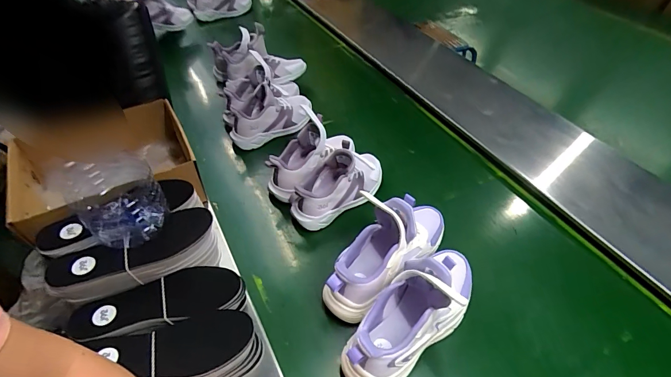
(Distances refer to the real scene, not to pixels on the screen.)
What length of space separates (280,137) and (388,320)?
470mm

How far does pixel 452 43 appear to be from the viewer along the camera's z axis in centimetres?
153.2

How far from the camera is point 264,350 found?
486mm

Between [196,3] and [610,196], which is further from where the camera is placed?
[196,3]

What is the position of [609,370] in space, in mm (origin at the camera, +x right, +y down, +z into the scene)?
(370, 247, 485)

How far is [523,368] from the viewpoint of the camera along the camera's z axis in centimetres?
48.2

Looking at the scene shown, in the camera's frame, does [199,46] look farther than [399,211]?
Yes

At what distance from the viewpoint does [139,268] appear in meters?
0.475

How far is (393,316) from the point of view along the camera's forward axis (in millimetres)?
524

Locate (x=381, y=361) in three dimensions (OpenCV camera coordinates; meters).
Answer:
(0.056, 0.207, 0.431)

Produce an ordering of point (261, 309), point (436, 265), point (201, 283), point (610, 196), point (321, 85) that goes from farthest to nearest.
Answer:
1. point (321, 85)
2. point (610, 196)
3. point (261, 309)
4. point (201, 283)
5. point (436, 265)

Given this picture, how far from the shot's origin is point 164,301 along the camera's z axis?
480 mm

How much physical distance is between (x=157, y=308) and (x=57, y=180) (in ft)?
1.238

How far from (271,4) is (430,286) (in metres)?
1.303

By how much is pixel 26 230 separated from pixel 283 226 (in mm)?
379

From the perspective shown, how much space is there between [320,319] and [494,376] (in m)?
0.251

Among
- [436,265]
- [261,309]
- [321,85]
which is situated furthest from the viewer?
[321,85]

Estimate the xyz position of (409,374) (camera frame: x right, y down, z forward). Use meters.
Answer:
(0.100, 0.253, 0.487)

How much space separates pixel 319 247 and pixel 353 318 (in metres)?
0.171

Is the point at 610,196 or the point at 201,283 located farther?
the point at 610,196

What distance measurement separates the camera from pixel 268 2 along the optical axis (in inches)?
55.26

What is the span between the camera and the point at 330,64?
3.659 feet

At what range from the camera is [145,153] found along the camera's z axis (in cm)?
71.5
